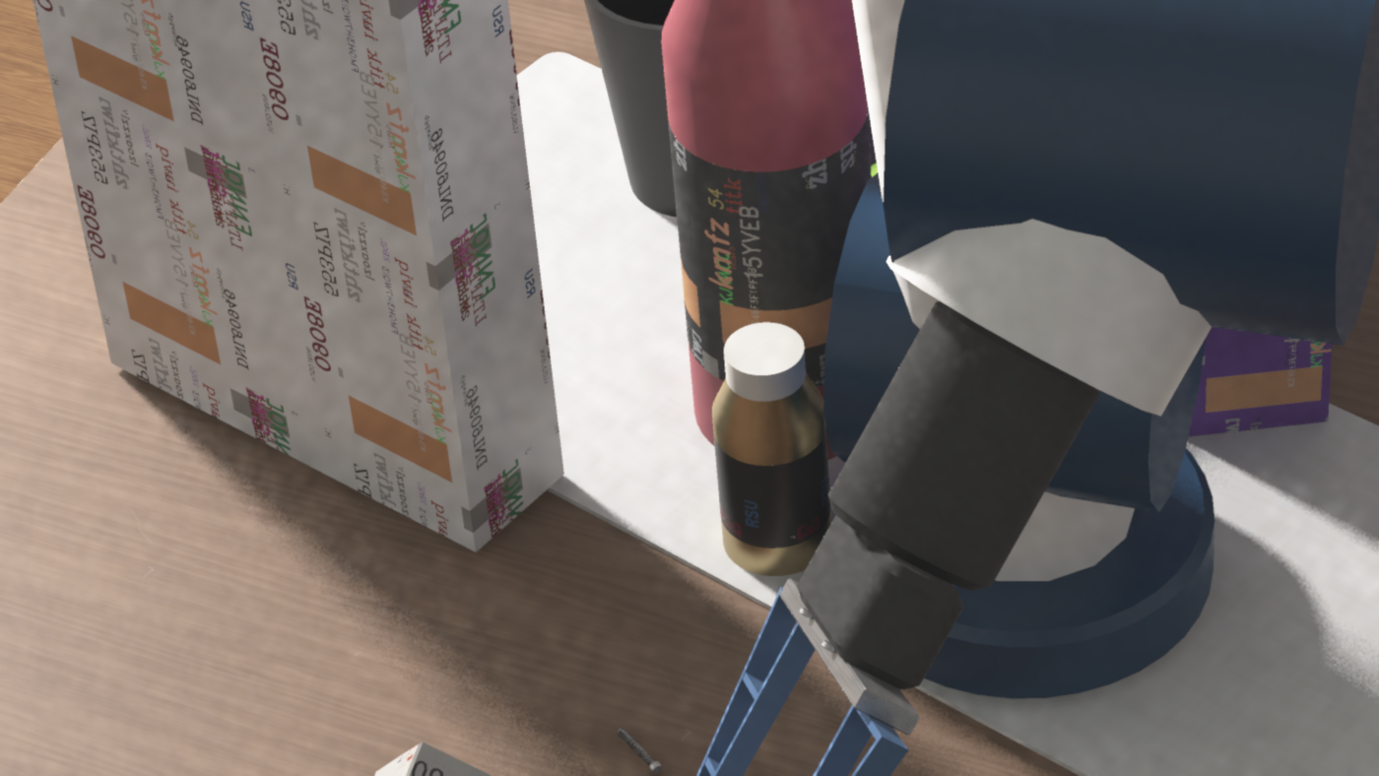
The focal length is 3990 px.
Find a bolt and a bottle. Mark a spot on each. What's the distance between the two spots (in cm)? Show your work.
Bolt: at (641, 752), depth ~ 147.0 cm
Bottle: at (770, 453), depth ~ 149.4 cm
Offset in the image plane ~ 12.0 cm
Depth offset = 149.4 - 147.0 = 2.4 cm
Straight-line distance = sqrt(offset in the image plane**2 + depth offset**2) = sqrt(12.0**2 + 2.4**2) = 12.2 cm
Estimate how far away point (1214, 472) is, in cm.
156.4
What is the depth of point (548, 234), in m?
1.702
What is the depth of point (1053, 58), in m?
1.013
